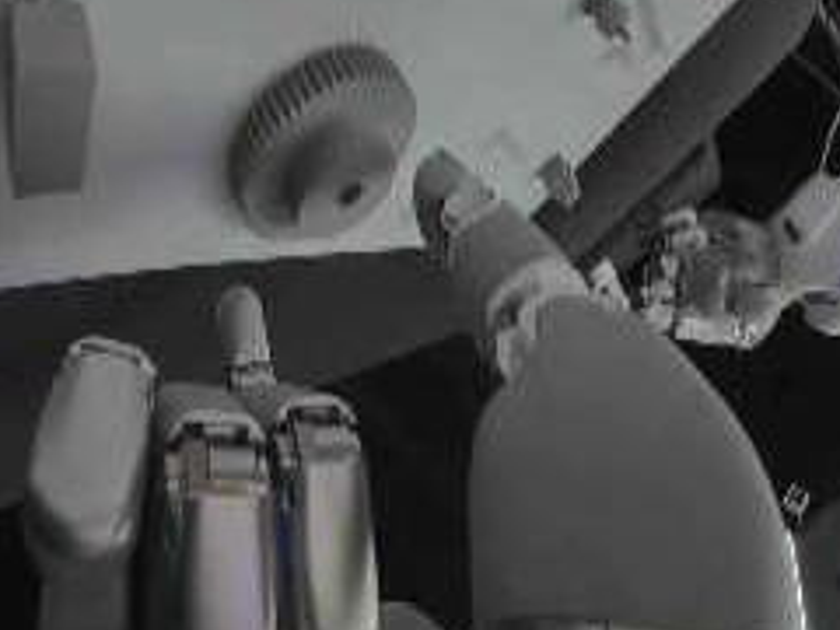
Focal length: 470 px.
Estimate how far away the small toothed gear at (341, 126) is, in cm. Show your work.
Physical span: about 5.5 cm
Endpoints: (249, 219), (397, 71)
Span in pixels = sqrt((397 - 249)^2 + (219 - 71)^2) = 209 px
Depth = focal length * physical span / span in pixels = 470 * 5.5 / 209 = 12.4 cm
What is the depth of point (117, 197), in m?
0.11
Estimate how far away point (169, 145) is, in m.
0.11
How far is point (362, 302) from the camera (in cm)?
29.6
